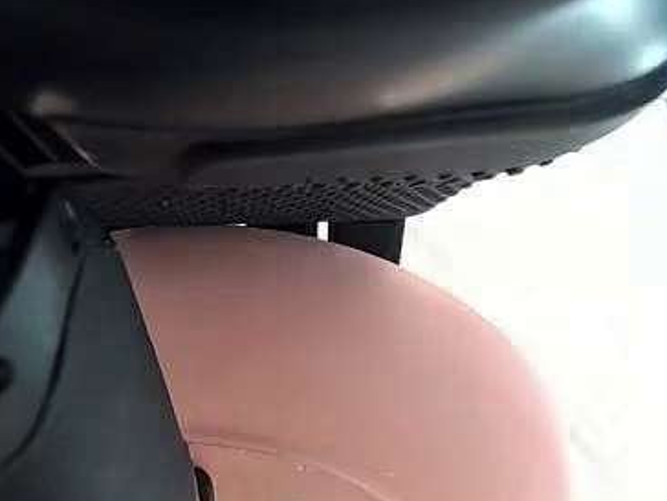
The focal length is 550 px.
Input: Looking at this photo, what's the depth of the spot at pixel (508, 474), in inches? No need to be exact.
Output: 5 in
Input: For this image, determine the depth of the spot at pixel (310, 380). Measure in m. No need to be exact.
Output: 0.11 m
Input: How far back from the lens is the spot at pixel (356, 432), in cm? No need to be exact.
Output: 11 cm
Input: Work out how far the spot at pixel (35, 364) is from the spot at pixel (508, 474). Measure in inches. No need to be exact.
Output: 4 in
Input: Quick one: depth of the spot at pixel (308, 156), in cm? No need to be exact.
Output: 6 cm
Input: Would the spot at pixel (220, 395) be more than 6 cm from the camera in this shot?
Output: yep
